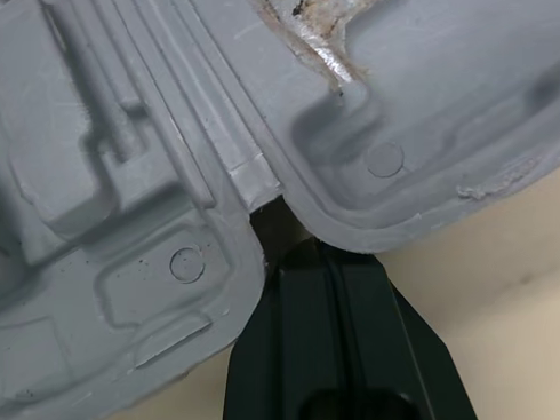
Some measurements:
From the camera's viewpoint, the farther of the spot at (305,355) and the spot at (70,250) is the spot at (70,250).
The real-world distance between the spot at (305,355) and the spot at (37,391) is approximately 6.5 centimeters.
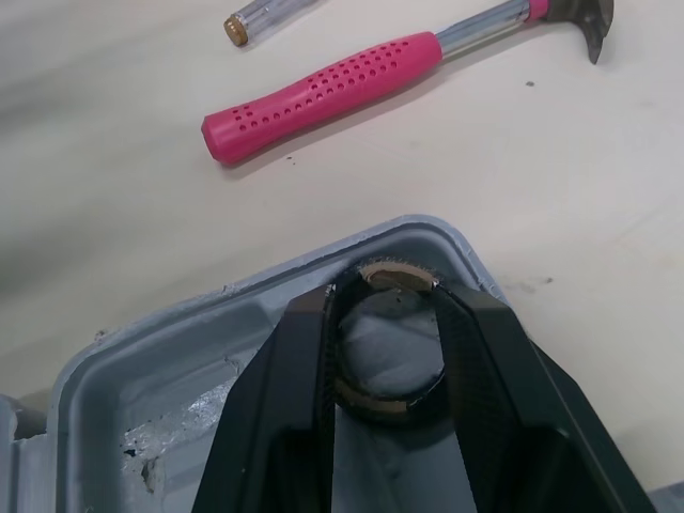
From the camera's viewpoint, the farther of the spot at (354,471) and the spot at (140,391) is the spot at (140,391).
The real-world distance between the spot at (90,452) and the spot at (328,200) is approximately 11.4 centimeters.
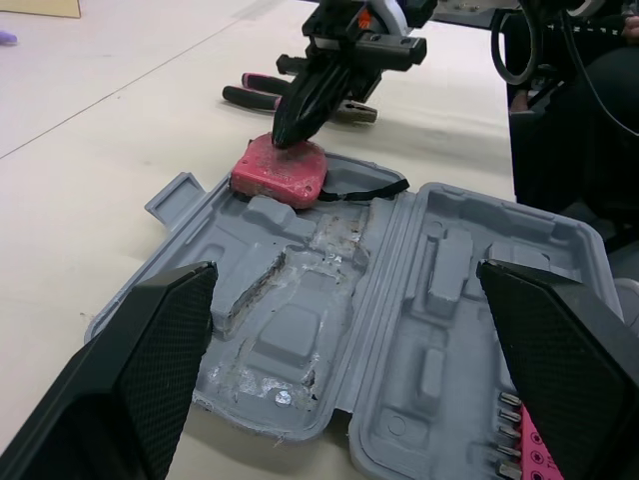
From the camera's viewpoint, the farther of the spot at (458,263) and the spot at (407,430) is the spot at (458,263).
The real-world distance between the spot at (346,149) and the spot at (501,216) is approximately 14.8 centimeters.
